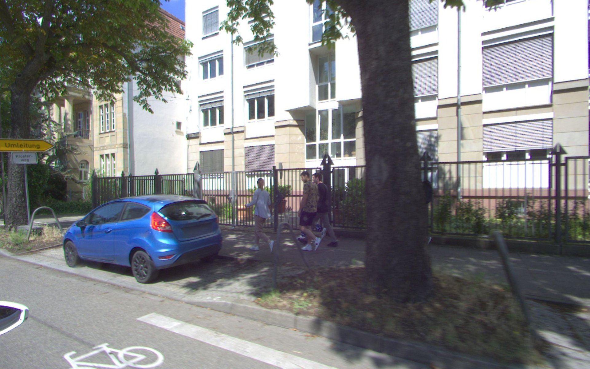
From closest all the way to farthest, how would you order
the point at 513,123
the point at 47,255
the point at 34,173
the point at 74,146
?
the point at 47,255, the point at 513,123, the point at 34,173, the point at 74,146

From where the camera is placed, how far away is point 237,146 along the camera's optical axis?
18.1 m

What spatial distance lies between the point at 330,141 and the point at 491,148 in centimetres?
711

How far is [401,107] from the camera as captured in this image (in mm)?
3502

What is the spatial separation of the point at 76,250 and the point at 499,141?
45.6 feet

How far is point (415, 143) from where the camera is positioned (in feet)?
11.6

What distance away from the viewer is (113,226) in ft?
18.5

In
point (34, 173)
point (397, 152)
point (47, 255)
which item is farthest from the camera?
point (34, 173)

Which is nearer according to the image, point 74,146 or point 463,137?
point 463,137

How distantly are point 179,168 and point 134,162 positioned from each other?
4.44 m

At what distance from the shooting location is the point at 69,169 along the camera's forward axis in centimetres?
2469

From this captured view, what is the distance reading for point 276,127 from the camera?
54.7 ft

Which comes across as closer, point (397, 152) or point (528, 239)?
point (397, 152)

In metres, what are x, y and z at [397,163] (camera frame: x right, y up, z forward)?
(1.19, 0.30, 3.51)

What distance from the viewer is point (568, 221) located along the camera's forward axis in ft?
20.3

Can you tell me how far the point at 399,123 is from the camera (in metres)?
3.48

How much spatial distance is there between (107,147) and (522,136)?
91.8ft

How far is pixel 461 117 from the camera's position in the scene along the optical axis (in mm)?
12138

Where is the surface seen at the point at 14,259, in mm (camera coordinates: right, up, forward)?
(-6812, -1625, 7318)

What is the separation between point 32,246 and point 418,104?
408 inches

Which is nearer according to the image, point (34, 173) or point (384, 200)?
point (384, 200)

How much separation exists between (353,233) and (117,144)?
23.3 meters

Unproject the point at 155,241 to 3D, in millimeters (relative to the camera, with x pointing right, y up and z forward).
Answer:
(-2372, -831, 5120)
